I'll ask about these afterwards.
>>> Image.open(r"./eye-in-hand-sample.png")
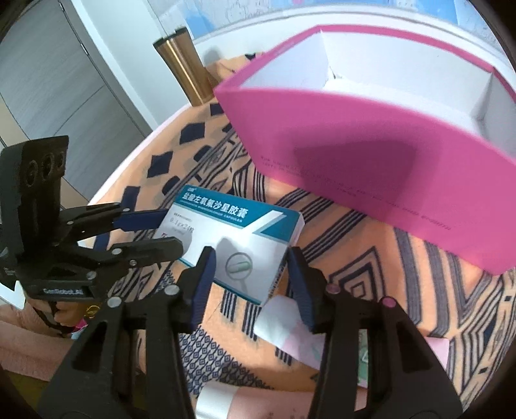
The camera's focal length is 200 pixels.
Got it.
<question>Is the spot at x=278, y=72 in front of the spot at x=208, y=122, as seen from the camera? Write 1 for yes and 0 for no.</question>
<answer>1</answer>
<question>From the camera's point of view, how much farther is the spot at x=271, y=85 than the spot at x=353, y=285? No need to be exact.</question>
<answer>About 50 mm</answer>
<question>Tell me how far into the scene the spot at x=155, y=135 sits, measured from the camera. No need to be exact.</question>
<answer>About 397 mm</answer>
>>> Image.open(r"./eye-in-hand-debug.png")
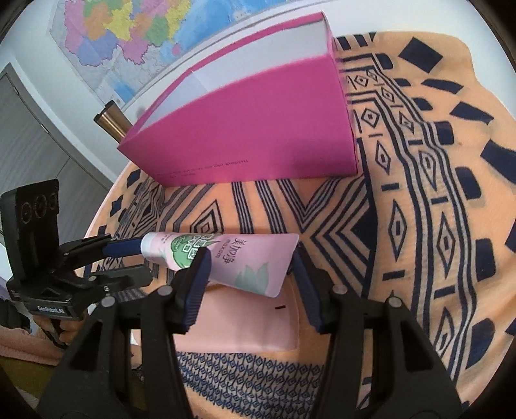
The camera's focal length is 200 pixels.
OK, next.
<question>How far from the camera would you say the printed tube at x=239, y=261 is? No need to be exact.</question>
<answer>About 125 mm</answer>
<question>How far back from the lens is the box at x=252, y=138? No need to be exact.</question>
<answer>About 152 mm</answer>
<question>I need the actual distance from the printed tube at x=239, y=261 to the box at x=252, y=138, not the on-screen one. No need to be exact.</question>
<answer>About 93 mm</answer>
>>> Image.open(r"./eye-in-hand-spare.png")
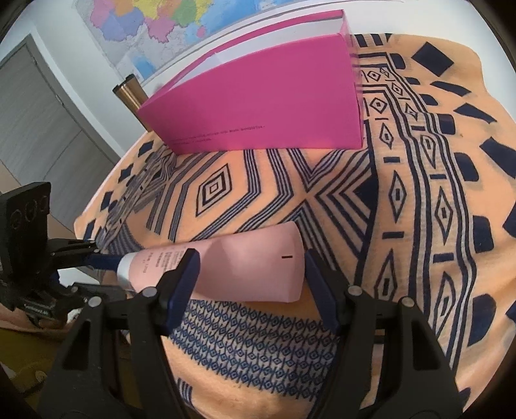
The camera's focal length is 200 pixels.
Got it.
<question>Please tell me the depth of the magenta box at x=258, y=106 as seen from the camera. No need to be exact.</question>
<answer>About 165 mm</answer>
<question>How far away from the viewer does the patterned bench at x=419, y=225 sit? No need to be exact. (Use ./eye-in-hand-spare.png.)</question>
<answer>About 96 mm</answer>
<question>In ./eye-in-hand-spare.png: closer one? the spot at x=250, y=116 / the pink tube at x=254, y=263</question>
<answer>The pink tube at x=254, y=263</answer>
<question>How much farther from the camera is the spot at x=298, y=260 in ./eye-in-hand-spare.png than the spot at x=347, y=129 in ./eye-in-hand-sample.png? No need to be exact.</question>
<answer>22 mm</answer>
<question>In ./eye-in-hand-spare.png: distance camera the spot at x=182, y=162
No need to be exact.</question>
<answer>About 285 mm</answer>
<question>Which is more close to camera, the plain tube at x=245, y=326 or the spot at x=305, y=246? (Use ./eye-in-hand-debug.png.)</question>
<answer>The plain tube at x=245, y=326</answer>
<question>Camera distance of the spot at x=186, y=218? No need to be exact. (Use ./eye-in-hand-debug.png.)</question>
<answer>About 228 mm</answer>
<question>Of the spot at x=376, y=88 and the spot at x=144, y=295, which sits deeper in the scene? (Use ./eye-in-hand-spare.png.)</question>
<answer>The spot at x=376, y=88</answer>
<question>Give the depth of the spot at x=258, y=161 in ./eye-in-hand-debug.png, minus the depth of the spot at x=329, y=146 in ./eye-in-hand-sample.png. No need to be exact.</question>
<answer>64 mm</answer>
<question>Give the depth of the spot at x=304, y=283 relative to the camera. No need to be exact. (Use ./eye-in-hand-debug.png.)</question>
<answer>About 89 mm</answer>
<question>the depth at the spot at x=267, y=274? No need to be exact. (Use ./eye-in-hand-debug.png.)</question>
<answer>About 114 mm</answer>
